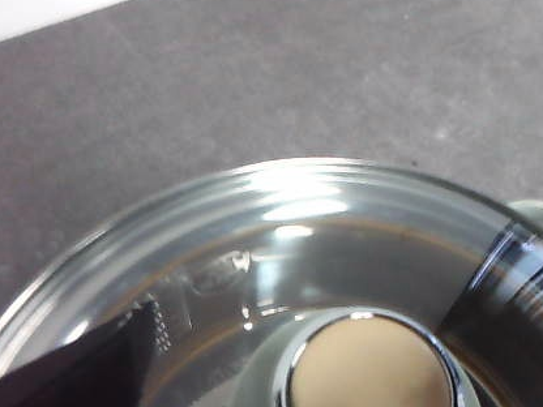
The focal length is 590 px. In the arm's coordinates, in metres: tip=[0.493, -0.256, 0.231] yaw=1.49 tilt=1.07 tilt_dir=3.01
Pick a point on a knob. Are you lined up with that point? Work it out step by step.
Knob: pixel (372, 399)
Going straight down, the gripper lands at: (349, 362)
Offset right in the image ≈ 0.006 m
Offset up in the image ≈ -0.010 m
Image right, in the arm's axes = (cos(yaw), sin(yaw)) = (cos(1.49), sin(1.49)) = (0.081, 0.997)
Image up, in the arm's axes = (-sin(yaw), cos(yaw)) = (-0.997, 0.081)
Move = offset right * image right + offset up * image up = 0.006 * (0.081, 0.997) + (-0.010) * (-0.997, 0.081) = (0.010, 0.005) m
Target = tip + move = (0.493, -0.256) + (0.010, 0.005) = (0.503, -0.251) m
Length of the move = sqrt(0.010^2 + 0.005^2) = 0.011 m
Lined up (within 0.02 m)? 0.011 < 0.02, so yes
